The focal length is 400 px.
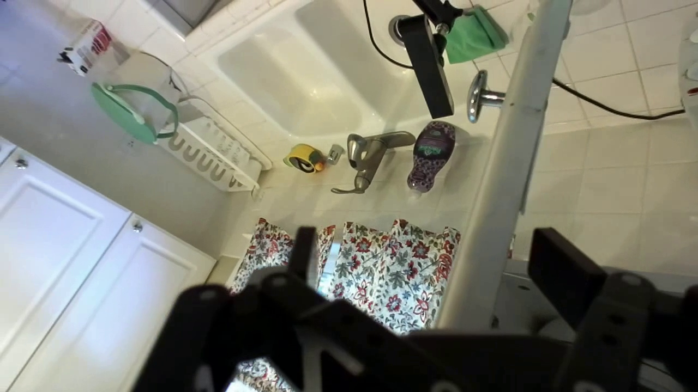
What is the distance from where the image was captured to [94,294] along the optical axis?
130.6 cm

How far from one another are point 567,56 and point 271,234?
0.99 m

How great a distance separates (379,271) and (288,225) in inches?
26.04

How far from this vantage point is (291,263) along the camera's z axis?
0.13 m

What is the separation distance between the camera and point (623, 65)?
757 millimetres

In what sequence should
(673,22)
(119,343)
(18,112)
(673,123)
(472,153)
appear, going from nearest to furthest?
1. (673,22)
2. (673,123)
3. (472,153)
4. (119,343)
5. (18,112)

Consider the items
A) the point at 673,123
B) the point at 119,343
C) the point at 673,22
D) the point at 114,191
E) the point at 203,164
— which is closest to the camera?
the point at 673,22

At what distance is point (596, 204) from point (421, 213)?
16.68 inches

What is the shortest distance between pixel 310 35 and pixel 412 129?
39.8 cm

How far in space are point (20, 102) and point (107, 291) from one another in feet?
2.56

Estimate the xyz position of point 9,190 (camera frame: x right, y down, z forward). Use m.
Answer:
(-1.023, -0.019, 1.200)

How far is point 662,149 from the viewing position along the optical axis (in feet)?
2.59

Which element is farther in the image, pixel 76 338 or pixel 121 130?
pixel 121 130

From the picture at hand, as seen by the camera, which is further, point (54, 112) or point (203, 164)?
point (203, 164)

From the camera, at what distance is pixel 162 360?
8.5 cm

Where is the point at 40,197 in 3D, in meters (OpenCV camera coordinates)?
(-0.968, 0.003, 1.249)

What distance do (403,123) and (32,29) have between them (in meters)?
1.46

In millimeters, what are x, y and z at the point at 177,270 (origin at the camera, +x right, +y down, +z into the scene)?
(-655, 282, 1514)

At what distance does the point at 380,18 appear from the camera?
108.1 centimetres

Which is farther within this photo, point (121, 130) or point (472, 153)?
point (121, 130)

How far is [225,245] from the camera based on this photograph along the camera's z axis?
5.675 ft

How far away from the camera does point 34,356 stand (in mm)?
1174

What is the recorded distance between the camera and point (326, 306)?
0.316 ft
